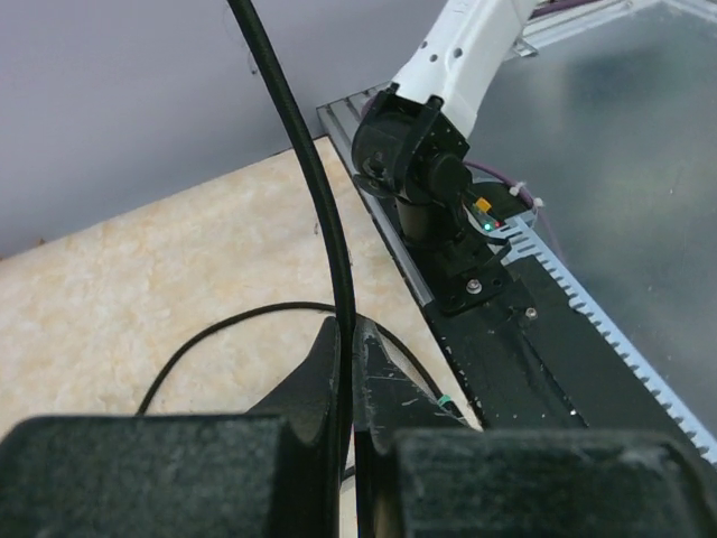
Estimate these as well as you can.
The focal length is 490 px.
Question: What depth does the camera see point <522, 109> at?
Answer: About 23.4in.

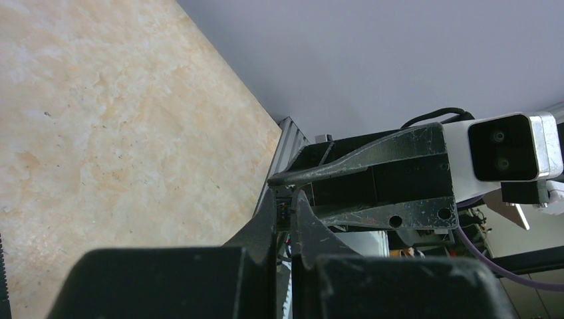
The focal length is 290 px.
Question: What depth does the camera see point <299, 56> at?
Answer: About 26.2in.

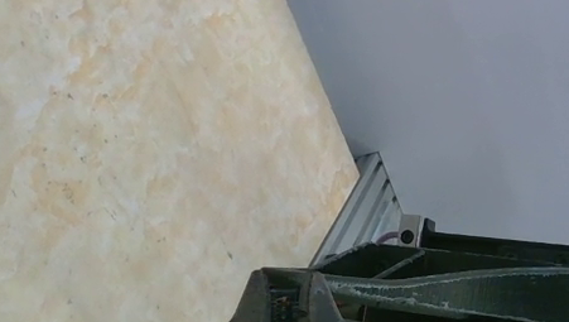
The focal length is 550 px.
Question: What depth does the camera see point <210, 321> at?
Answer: About 16.7in.

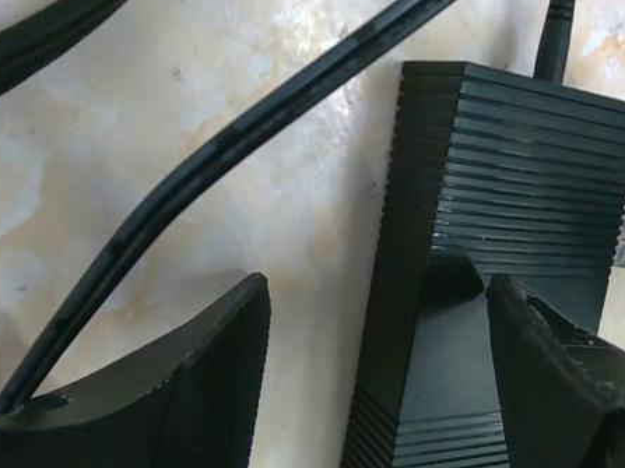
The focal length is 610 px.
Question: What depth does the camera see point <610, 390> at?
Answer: About 3.0in.

